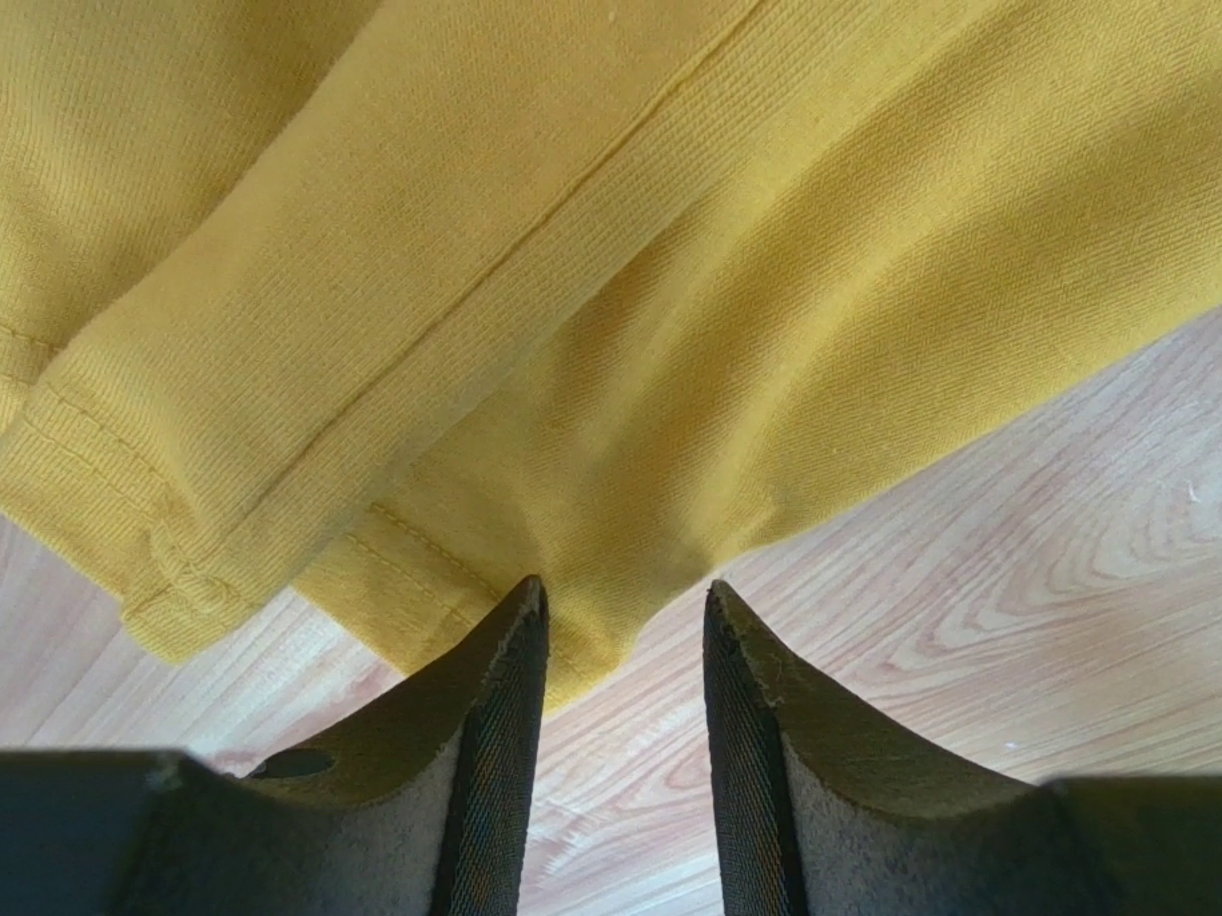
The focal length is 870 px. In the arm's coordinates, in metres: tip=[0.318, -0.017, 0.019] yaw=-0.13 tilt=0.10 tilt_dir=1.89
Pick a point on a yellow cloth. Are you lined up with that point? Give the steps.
Yellow cloth: at (424, 298)
Where the gripper would land: (625, 592)
Gap right in the image: about -0.024 m
Gap up in the image: about 0.062 m
Image right, in the arm's axes = (cos(yaw), sin(yaw)) = (cos(-0.13), sin(-0.13)) = (0.992, -0.130)
Image up, in the arm's axes = (-sin(yaw), cos(yaw)) = (0.130, 0.992)
Move = gap right * image right + gap up * image up = -0.024 * (0.992, -0.130) + 0.062 * (0.130, 0.992) = (-0.016, 0.065) m
New position = tip + move = (0.318, -0.017) + (-0.016, 0.065) = (0.302, 0.048) m
Distance to move = sqrt((-0.016)^2 + 0.065^2) = 0.067 m
Lined up (within 0.02 m)? 0.067 >= 0.02, so no
